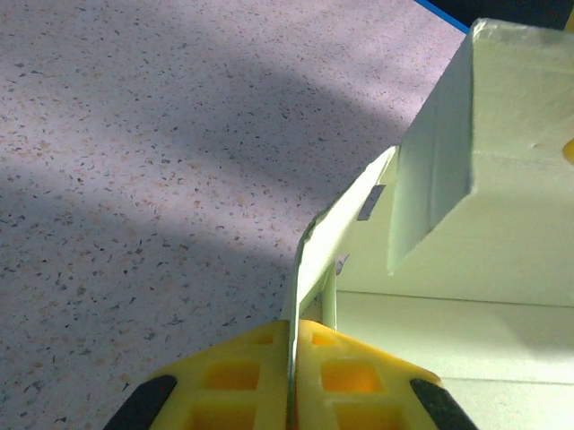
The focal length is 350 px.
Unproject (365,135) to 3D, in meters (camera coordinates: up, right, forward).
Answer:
(0.062, 0.062, 0.276)

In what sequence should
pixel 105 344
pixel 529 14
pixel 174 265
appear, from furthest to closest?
pixel 529 14 > pixel 174 265 > pixel 105 344

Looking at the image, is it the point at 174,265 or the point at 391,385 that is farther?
the point at 174,265

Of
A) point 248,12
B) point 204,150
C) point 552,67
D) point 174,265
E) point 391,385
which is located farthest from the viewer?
point 248,12

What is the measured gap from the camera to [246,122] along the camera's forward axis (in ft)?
0.788

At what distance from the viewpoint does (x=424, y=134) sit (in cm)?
10.7

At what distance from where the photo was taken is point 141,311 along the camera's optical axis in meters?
0.150

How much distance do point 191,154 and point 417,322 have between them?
0.159m

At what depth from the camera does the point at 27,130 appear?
18.2 centimetres

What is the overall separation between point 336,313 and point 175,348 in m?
0.080

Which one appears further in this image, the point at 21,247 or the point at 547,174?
the point at 21,247

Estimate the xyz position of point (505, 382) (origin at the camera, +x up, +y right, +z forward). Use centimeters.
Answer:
(-8.7, 11.3, 17.8)

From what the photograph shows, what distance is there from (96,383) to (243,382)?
0.301ft

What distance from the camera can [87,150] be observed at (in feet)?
0.612

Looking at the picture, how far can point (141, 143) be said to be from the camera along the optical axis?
201 millimetres

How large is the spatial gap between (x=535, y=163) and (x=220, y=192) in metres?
0.148

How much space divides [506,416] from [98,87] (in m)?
0.290

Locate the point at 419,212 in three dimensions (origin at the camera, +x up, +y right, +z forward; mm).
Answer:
(1, 39, 102)

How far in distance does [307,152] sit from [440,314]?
13.1 cm

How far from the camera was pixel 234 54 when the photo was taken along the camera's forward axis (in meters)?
0.282

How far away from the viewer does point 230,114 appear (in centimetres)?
24.0

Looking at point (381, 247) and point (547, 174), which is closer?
point (547, 174)

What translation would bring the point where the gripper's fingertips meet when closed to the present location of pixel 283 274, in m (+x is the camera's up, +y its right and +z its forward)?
(0.003, -0.003, 0.090)

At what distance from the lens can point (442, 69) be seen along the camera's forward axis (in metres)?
0.401

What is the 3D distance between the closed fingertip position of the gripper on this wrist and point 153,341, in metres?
0.079

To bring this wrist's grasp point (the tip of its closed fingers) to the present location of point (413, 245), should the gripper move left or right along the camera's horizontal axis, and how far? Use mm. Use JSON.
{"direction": "right", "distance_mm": 36}

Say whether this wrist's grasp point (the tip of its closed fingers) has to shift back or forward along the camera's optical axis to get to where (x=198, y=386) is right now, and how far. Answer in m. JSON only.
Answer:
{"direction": "back", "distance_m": 0.032}
